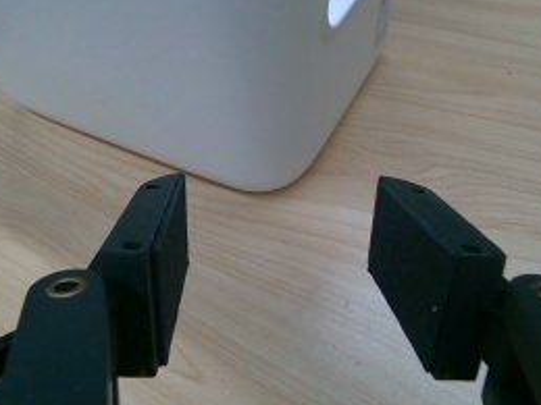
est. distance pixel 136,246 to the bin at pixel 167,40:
125 millimeters
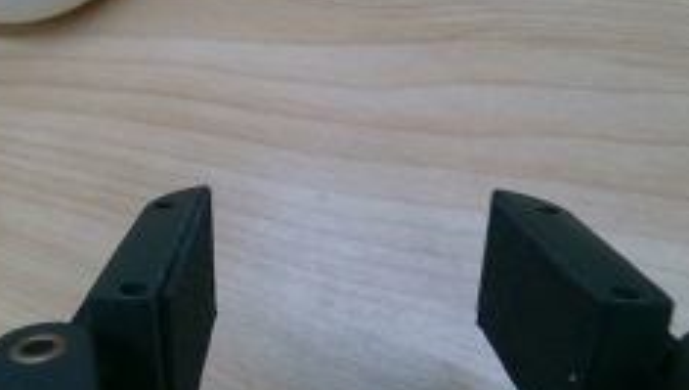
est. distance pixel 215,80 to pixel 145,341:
109 millimeters
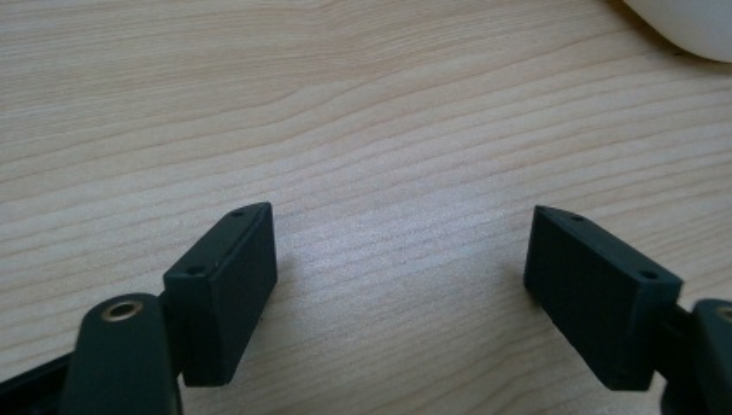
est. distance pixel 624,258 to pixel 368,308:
78 millimeters
